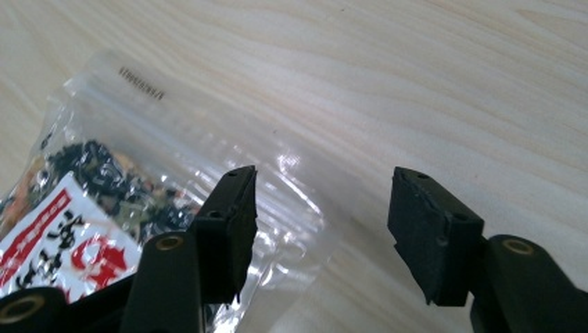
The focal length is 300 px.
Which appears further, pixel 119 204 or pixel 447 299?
pixel 119 204

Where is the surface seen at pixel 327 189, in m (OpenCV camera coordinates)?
(0.016, 0.011, 0.140)

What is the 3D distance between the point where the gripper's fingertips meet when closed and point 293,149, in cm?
4.1

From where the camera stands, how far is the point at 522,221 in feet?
0.39

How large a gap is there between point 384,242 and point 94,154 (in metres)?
0.16

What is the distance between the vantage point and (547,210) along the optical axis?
11.8 cm

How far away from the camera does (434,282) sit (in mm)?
74

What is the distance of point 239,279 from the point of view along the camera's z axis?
77 mm

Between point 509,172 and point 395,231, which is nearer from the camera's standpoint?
point 395,231

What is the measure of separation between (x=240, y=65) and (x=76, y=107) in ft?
0.37

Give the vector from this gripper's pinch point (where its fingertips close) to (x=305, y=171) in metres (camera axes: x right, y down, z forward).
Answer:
(-0.003, -0.004, 0.032)

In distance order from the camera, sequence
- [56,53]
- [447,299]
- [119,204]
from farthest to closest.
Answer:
[56,53]
[119,204]
[447,299]

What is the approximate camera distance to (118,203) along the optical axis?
151mm

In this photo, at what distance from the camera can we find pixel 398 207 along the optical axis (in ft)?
0.31

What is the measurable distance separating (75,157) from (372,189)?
6.44 inches

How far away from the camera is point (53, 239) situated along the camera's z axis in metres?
0.15

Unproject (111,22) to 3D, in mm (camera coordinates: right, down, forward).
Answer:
(-122, -97, 201)

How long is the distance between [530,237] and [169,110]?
18.3 cm

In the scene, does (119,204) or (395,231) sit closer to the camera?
(395,231)

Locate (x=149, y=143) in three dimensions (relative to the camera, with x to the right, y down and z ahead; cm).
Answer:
(-8.1, -1.3, 16.8)

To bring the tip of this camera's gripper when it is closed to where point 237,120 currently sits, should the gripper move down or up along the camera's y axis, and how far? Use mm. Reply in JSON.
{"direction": "up", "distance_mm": 31}

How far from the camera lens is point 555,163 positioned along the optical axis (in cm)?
12.1

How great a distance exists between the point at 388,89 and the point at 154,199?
128 millimetres

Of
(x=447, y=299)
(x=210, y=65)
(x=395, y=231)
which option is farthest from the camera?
(x=210, y=65)

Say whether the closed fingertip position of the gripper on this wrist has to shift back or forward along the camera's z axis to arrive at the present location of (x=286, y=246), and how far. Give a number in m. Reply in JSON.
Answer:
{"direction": "forward", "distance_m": 0.025}

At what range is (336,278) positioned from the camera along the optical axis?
0.428ft

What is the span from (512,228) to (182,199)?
146 mm
